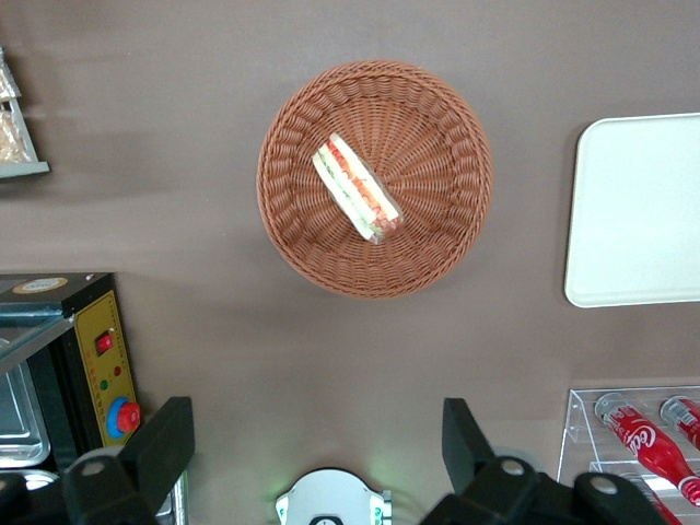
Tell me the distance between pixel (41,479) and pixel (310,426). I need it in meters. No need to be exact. 0.38
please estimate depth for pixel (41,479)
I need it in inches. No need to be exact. 23
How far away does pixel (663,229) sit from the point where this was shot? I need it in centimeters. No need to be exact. 60
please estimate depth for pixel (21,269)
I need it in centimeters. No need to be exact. 62
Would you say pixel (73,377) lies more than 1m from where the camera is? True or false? False.
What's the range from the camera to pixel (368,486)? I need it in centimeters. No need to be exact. 73
